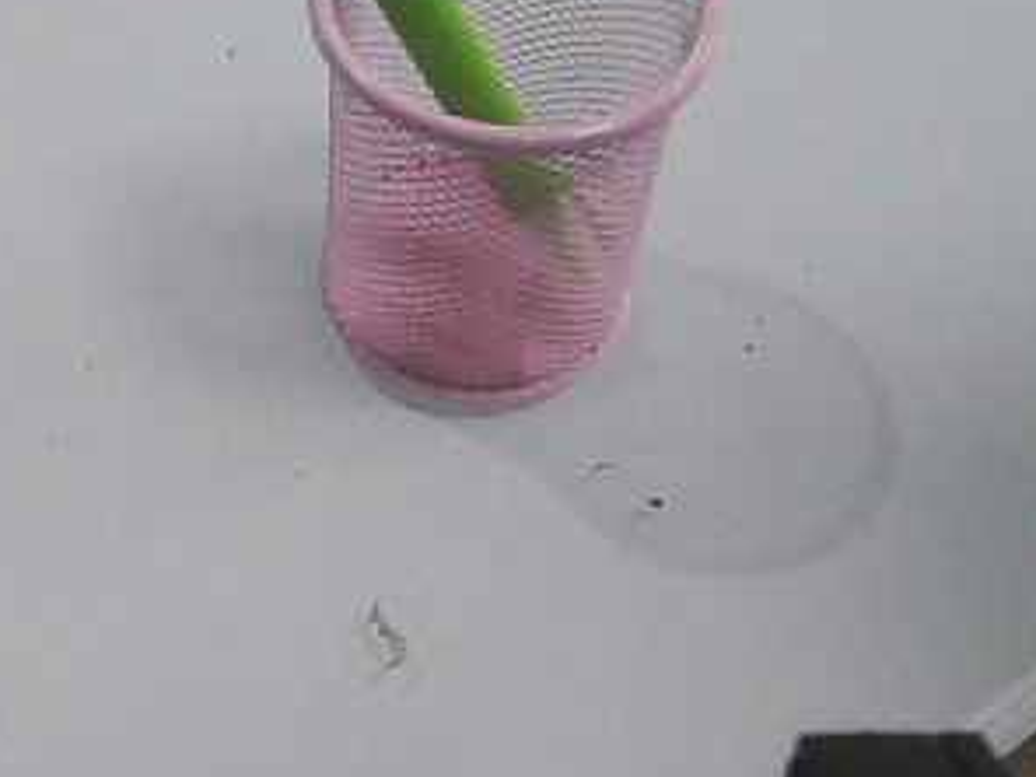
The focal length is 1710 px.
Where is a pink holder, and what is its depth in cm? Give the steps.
Pixel: (477, 267)
Opposite edges: (331, 141), (667, 128)
Size in the image = sqrt((667 - 331)**2 + (141 - 128)**2) = 336 px
Actual size ~ 7.4 cm
Distance = focal length * actual size / size in the image = 1710 * 7.4 / 336 = 37.7 cm
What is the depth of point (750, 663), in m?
0.395
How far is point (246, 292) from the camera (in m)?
0.450
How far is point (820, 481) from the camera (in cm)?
42.2
